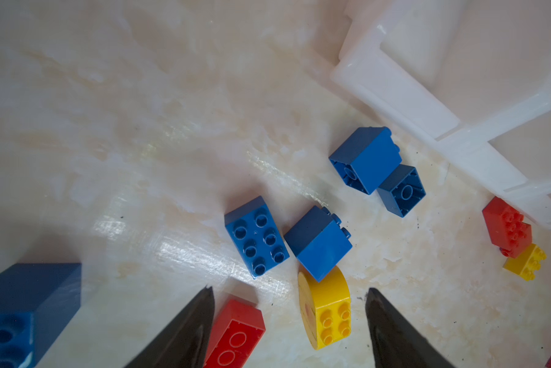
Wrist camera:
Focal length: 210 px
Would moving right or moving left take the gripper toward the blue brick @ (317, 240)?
Right.
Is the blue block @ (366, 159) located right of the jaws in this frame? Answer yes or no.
Yes.
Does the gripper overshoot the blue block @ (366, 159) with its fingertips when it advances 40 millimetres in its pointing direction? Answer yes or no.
No.
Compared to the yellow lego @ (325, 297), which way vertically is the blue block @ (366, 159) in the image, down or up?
Up.
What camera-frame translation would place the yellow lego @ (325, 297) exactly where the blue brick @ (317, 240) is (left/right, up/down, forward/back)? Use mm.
Left 8 millimetres; up 43 millimetres; back 9 millimetres.
